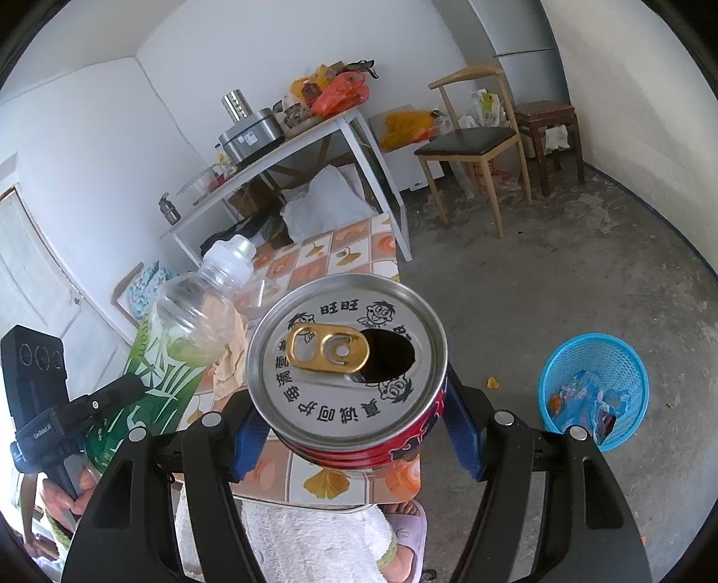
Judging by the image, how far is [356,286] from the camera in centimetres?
9.4

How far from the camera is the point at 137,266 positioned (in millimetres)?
1474

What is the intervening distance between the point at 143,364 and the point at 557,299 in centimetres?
101.6

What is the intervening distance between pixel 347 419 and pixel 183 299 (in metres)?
0.156

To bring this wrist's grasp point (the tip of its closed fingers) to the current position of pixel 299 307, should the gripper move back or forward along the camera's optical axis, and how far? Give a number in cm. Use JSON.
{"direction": "back", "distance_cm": 3.8}

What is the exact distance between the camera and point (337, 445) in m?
0.061

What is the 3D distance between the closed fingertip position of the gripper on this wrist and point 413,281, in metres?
1.078

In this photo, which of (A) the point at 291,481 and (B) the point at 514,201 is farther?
(B) the point at 514,201

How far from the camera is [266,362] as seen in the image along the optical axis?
0.079 m

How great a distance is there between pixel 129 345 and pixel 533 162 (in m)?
2.994

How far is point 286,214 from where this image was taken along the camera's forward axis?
151.7cm

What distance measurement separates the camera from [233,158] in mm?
1061

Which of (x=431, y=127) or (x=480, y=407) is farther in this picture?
(x=431, y=127)

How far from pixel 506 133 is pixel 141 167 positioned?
2.588 meters

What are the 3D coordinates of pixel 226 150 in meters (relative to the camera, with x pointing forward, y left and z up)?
(1.032, 0.591, 0.667)

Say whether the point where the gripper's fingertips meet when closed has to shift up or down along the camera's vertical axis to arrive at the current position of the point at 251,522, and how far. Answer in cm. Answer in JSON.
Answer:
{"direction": "down", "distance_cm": 26.5}

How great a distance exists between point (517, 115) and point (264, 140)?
3.924 ft

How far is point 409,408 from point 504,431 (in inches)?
1.18

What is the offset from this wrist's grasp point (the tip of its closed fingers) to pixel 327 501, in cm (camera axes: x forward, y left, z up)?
(8.4, 2.8, -16.4)

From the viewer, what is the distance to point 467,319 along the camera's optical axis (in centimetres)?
89.3

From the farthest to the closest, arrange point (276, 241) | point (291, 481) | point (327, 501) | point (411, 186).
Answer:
point (411, 186) > point (276, 241) > point (291, 481) > point (327, 501)

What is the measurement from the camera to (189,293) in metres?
0.169

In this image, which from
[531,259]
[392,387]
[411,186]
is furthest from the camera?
[411,186]

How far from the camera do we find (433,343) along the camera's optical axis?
0.248ft

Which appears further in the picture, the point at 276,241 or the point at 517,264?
the point at 276,241

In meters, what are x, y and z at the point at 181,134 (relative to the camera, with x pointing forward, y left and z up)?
(2.011, 1.764, 1.632)

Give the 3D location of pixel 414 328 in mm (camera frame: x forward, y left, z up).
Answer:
(80, -17, -10)
